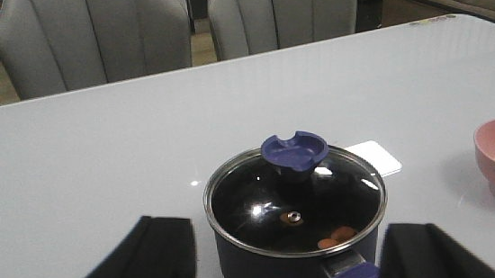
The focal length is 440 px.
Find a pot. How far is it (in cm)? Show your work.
Position in the image: (294, 206)
Opposite edges: (214, 230), (376, 228)
Size in the image = √((376 - 214)² + (230 - 228)²) = 162 px
True size ≈ 13.8 cm
Distance from the camera = focal length · true size / size in the image = 440 · 13.8 / 162 = 37.5 cm
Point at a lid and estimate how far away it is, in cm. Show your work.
Position in the image: (319, 198)
Opposite edges: (206, 210), (382, 181)
Size in the image = √((382 - 206)² + (210 - 181)²) = 178 px
True size ≈ 16.8 cm
Distance from the camera = focal length · true size / size in the image = 440 · 16.8 / 178 = 41.5 cm
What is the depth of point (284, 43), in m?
1.44
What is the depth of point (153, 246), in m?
0.10
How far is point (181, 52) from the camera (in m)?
1.25
